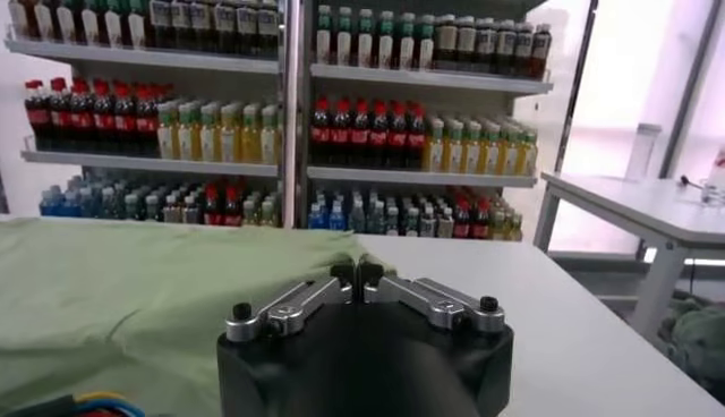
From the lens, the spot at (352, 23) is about 1.31 meters away.
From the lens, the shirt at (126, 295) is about 0.40 meters away.
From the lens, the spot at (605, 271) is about 2.29 meters away.
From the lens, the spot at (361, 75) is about 1.31 meters away.
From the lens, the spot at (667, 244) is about 0.82 meters away.
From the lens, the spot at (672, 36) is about 1.89 meters away.
